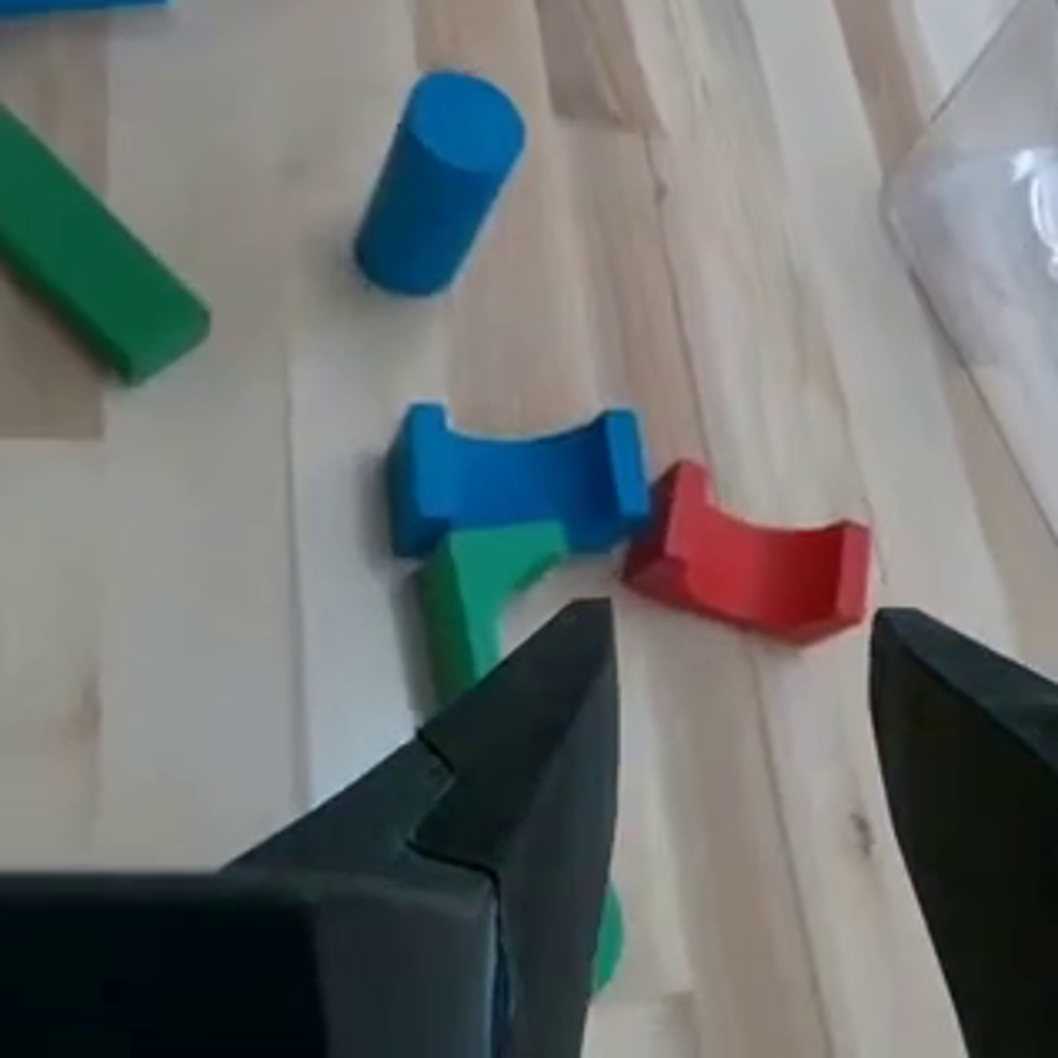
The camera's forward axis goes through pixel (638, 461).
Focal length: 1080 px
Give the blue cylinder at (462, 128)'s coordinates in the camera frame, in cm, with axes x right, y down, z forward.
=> (-4.9, -8.0, 25.9)
